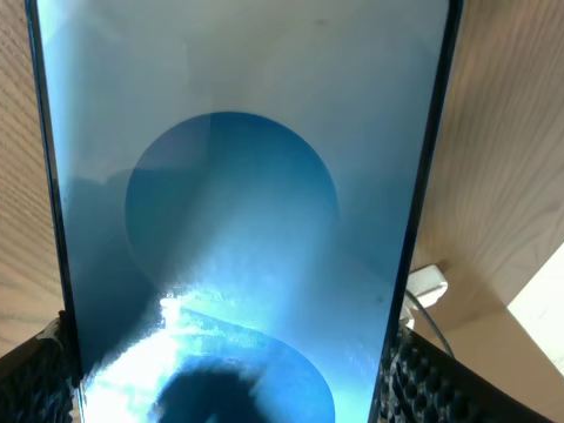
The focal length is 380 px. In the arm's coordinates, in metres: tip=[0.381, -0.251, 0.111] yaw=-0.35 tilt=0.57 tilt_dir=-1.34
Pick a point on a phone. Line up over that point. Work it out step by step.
Phone: pixel (241, 112)
Spot straight below the gripper: (228, 347)
Offset right in the image ≈ 0.012 m
Offset up in the image ≈ 0.050 m
Image right, in the arm's axes = (cos(yaw), sin(yaw)) = (cos(-0.35), sin(-0.35)) = (0.939, -0.343)
Image up, in the arm's axes = (-sin(yaw), cos(yaw)) = (0.343, 0.939)
Move = offset right × image right + offset up × image up = 0.012 × (0.939, -0.343) + 0.050 × (0.343, 0.939) = (0.028, 0.043) m
New position = tip + move = (0.381, -0.251) + (0.028, 0.043) = (0.409, -0.208) m
Length of the move = √(0.028² + 0.043²) = 0.051 m
Lined up before moving (within 0.02 m)? 0.051 ≥ 0.02, so no
